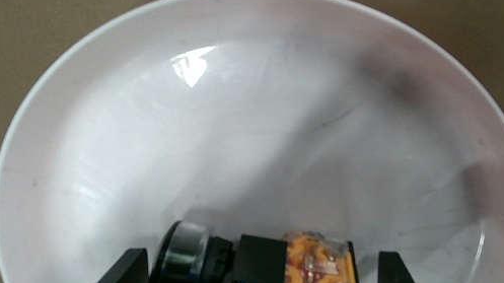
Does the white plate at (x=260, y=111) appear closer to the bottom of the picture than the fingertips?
no
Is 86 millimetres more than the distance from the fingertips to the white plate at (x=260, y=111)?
yes
